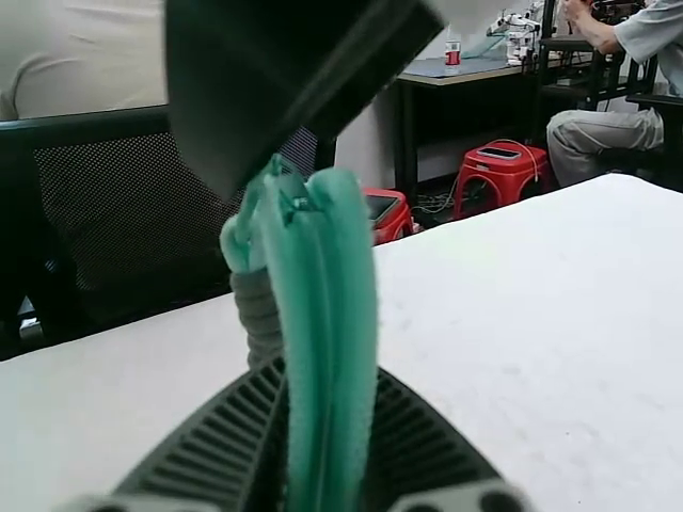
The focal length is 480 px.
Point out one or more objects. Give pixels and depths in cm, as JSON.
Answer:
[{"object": "green pouch", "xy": [331, 300], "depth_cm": 9.3}]

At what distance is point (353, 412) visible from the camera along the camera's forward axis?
0.311 feet

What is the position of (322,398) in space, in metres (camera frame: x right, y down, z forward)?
(-0.004, 0.029, 0.095)

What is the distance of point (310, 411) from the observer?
95mm

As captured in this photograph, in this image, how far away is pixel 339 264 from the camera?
9.3 cm

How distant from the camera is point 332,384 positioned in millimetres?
95

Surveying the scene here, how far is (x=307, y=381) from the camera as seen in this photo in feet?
0.311

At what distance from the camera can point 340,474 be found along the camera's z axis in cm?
9.7

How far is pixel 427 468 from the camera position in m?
0.089

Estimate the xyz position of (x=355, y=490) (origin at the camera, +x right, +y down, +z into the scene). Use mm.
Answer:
(3, 48, 97)

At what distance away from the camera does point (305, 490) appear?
3.82 inches
